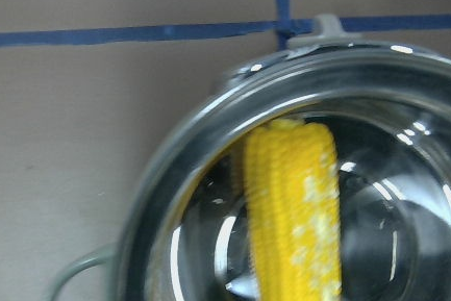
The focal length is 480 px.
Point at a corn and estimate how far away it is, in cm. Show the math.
Location: (291, 178)
Opposite edges: (255, 271), (340, 266)
Span in the image = √((340 − 255)² + (271 − 266)²) = 85 px
Actual span ≈ 5.1 cm
Depth = focal length × actual span / span in the image = 480 × 5.1 / 85 = 28.8 cm
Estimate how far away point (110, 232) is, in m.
0.370
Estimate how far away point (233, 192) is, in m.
0.313
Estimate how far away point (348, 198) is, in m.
0.332
